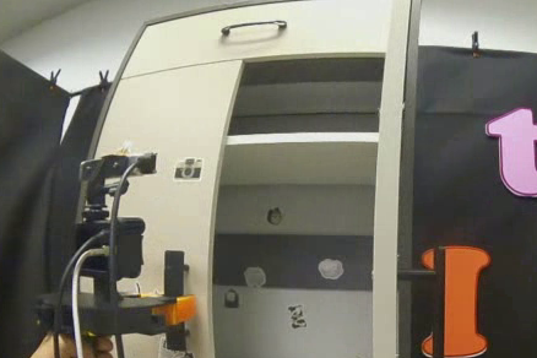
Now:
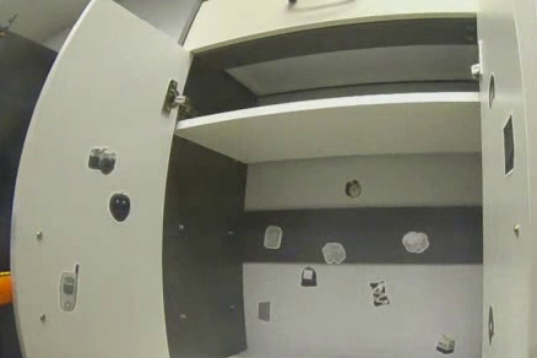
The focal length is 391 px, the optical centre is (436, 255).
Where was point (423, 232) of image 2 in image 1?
[338, 259]
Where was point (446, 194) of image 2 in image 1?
[361, 224]
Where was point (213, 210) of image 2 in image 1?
hidden
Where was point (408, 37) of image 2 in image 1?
[329, 74]
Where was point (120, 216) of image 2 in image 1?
moved
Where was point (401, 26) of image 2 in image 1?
[321, 64]
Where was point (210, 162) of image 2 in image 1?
hidden
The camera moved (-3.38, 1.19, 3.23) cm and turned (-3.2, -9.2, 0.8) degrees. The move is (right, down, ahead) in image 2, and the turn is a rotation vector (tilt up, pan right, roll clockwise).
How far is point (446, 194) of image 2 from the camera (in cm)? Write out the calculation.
Match in image 1: (361, 224)
Lens distortion: too large to triangulate
Depth by eye ≈ 50.5 cm
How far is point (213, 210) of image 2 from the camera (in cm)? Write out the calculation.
Match in image 1: hidden, so can't triangulate
Depth by eye ≈ 44.0 cm
